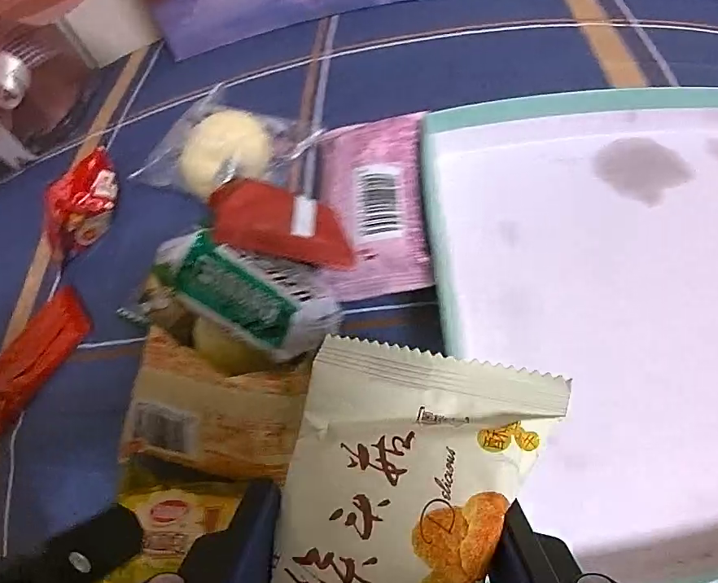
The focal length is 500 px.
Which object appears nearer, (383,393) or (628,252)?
(383,393)

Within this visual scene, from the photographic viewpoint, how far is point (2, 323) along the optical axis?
1.057ft

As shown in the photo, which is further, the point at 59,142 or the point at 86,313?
the point at 59,142

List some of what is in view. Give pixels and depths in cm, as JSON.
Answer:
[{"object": "cream packet", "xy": [397, 518], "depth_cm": 9.0}, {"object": "pink packet", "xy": [378, 200], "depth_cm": 22.1}, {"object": "white tray", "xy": [690, 291], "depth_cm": 19.1}, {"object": "red sachet", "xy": [276, 220], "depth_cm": 20.4}, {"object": "tan packet", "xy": [210, 412], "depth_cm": 18.8}, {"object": "blue cloth", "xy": [649, 28], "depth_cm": 29.1}]

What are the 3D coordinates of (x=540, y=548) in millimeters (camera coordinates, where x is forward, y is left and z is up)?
(79, -34, -47)

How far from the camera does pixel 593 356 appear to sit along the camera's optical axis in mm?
190

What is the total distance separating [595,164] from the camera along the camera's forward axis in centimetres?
23.7

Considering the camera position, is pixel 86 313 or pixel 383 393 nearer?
pixel 383 393

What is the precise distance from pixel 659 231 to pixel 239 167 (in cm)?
22.3

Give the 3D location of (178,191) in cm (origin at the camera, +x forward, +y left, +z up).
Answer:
(32.2, 12.2, 7.0)

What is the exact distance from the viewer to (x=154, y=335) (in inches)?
8.52

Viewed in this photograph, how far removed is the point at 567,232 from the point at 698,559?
156mm

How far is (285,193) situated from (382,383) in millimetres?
124

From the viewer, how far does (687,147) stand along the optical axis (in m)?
0.229

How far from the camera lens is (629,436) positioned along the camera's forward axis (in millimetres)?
170

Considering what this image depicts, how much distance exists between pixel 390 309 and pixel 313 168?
111mm

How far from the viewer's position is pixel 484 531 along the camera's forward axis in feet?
0.284

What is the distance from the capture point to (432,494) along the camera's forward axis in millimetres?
92
